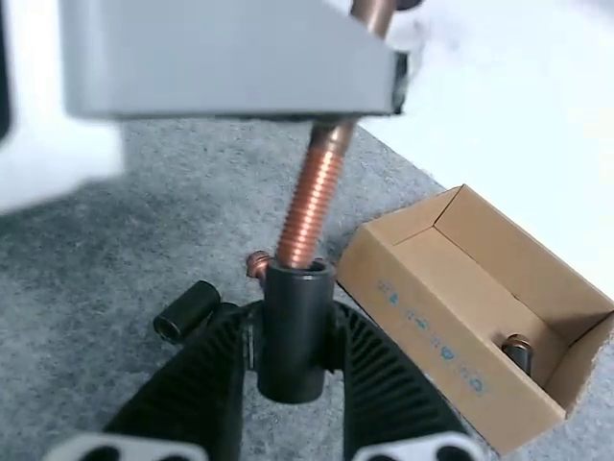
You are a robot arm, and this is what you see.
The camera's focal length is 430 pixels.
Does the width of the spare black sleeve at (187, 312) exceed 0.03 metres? No
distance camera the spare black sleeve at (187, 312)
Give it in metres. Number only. 0.226
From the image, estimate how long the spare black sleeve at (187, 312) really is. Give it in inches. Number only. 1.5
